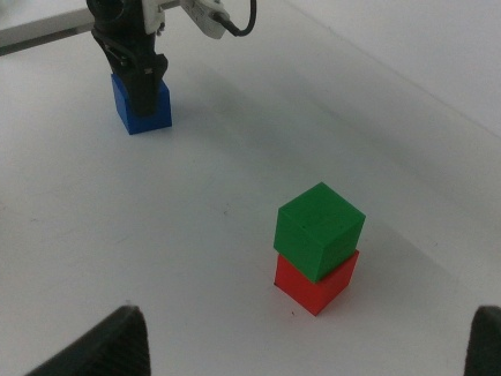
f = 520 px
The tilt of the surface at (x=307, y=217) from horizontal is 1 degree.
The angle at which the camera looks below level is 45 degrees.
